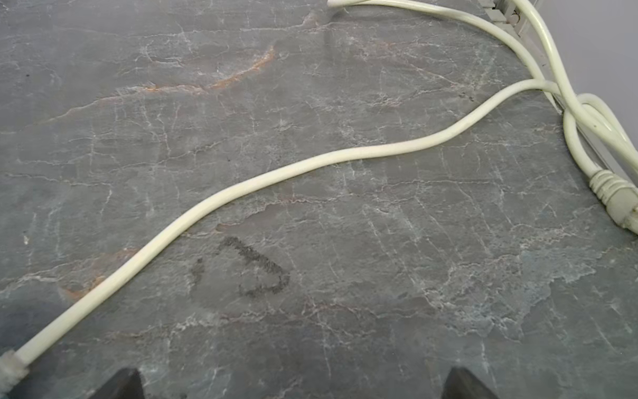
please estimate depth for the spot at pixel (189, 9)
around 32.7 cm
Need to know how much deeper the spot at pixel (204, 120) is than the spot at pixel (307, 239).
around 4.5 cm
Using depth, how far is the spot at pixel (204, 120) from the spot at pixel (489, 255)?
around 19.4 cm
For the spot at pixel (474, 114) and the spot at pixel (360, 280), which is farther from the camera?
the spot at pixel (474, 114)
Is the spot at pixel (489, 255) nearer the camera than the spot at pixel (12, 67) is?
yes
